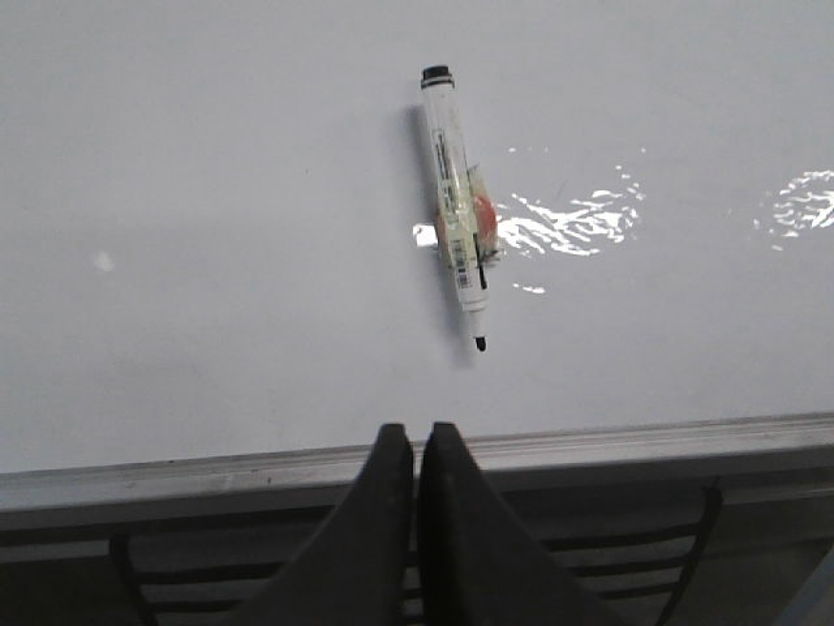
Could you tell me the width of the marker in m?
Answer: approx. 0.016 m
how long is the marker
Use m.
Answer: approx. 0.134 m
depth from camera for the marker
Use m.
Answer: approx. 0.298 m
